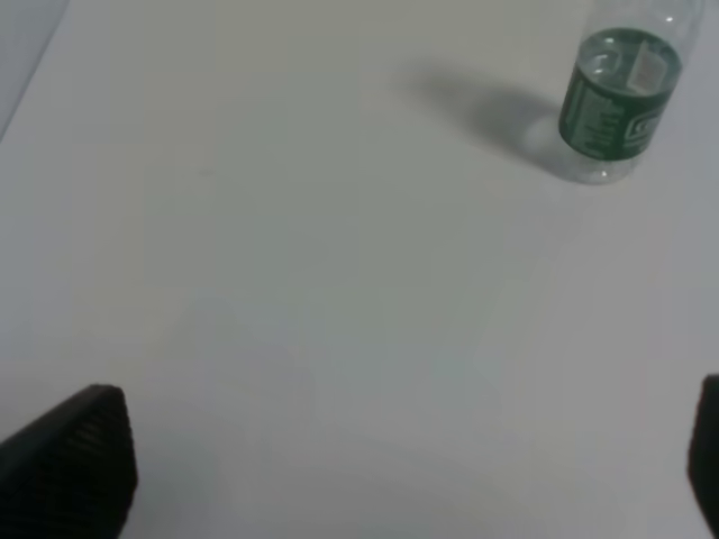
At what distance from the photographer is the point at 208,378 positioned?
368mm

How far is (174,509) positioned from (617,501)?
0.208m

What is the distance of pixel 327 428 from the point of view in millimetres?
349

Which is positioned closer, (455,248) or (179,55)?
(455,248)

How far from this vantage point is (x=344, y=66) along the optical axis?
1.732 feet

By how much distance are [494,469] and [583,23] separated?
38.4 cm

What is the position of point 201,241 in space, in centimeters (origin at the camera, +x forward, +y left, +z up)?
(42.8, 9.8, 1.5)

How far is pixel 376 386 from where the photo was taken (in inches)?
14.31

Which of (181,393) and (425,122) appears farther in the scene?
(425,122)

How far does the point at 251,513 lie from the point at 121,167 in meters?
0.260

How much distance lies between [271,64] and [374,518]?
354mm

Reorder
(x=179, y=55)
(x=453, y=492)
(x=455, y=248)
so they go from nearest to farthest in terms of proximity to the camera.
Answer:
(x=453, y=492), (x=455, y=248), (x=179, y=55)

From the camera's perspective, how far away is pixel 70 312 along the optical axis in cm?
39.6

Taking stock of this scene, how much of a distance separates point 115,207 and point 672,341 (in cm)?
34.7

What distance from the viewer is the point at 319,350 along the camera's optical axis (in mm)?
378

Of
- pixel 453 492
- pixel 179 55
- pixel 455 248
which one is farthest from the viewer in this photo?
pixel 179 55

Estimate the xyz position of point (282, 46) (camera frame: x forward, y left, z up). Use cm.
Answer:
(54.5, 6.0, 17.4)

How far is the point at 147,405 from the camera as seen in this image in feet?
1.174

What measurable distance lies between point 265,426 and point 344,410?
0.041m

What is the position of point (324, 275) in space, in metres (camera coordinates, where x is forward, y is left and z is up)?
(0.410, 0.021, -0.006)

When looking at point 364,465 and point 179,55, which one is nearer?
point 364,465

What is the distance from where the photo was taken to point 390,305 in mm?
396

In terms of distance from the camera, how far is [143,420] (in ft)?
1.157
